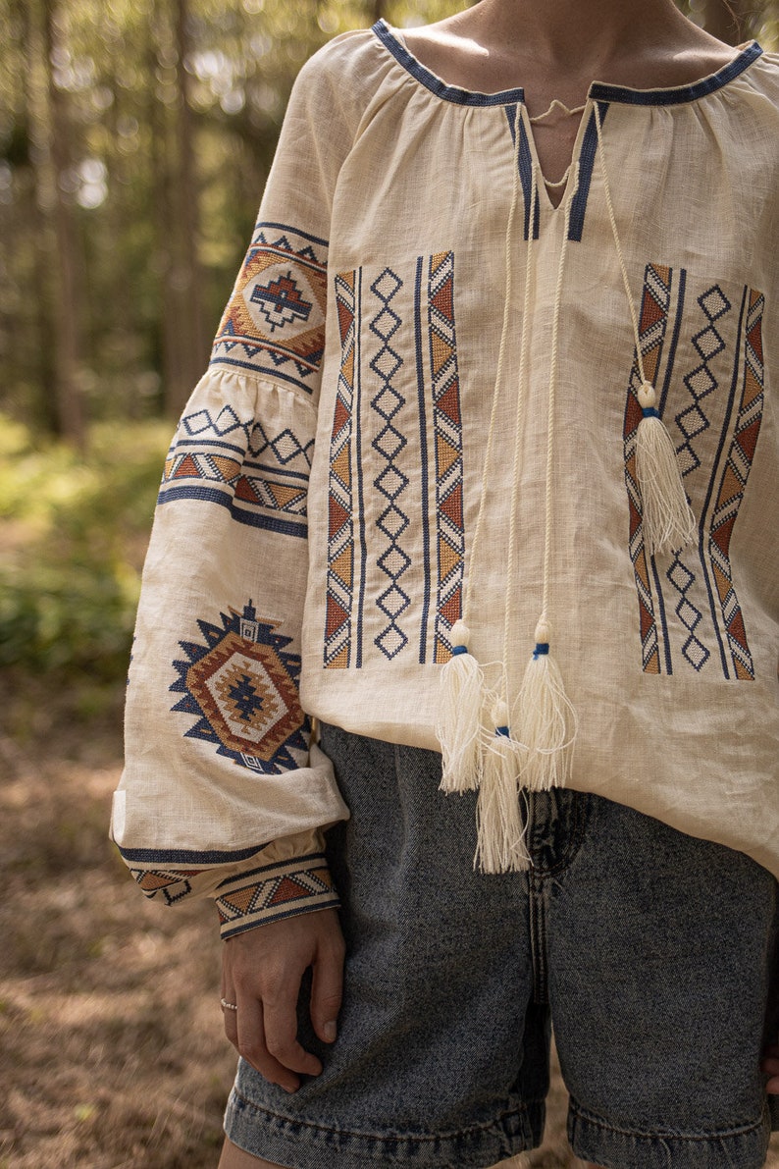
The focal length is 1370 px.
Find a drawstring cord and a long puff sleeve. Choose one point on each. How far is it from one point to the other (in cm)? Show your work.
Drawstring cord: at (464, 664), depth ≈ 85.4 cm
Long puff sleeve: at (237, 576), depth ≈ 91.9 cm
Difference across the image ≈ 15.9 cm
Depth difference = 91.9 − 85.4 = 6.5 cm
Distance = √(difference across the image² + depth difference²) = √(15.9² + 6.5²) = 17.2 cm
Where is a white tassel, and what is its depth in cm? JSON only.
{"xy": [500, 806], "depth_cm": 85.1}
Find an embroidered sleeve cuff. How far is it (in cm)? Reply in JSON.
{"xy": [275, 893], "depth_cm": 89.3}
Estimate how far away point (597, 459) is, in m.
0.876
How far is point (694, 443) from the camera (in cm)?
90.5
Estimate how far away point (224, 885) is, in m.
0.897
